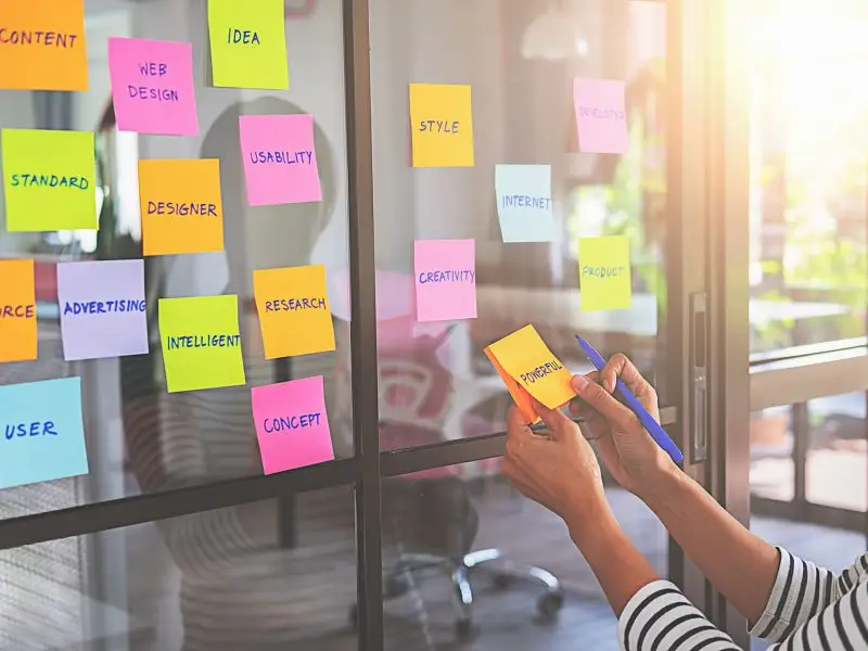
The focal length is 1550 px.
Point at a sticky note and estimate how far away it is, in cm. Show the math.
Position in the image: (180, 206)
Edges: (177, 160), (183, 252)
Size in the image = sqrt((183 - 177)**2 + (252 - 160)**2) = 92 px
Actual size ~ 7.5 cm
Depth = focal length * actual size / size in the image = 1550 * 7.5 / 92 = 126.4 cm
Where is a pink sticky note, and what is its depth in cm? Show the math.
Position in the image: (292, 424)
Edges: (289, 382), (295, 467)
Size in the image = sqrt((295 - 289)**2 + (467 - 382)**2) = 85 px
Actual size ~ 7.3 cm
Depth = focal length * actual size / size in the image = 1550 * 7.3 / 85 = 133.1 cm
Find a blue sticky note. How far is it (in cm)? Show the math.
Position in the image: (524, 203)
Edges: (518, 165), (532, 241)
Size in the image = sqrt((532 - 518)**2 + (241 - 165)**2) = 77 px
Actual size ~ 7.5 cm
Depth = focal length * actual size / size in the image = 1550 * 7.5 / 77 = 151.0 cm
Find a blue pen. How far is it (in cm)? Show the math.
Position in the image: (635, 406)
Edges: (576, 335), (680, 461)
Size in the image = sqrt((680 - 576)**2 + (461 - 335)**2) = 163 px
Actual size ~ 13.5 cm
Depth = focal length * actual size / size in the image = 1550 * 13.5 / 163 = 128.4 cm
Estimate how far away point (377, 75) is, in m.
1.375
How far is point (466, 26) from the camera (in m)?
1.447
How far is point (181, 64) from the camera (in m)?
1.254
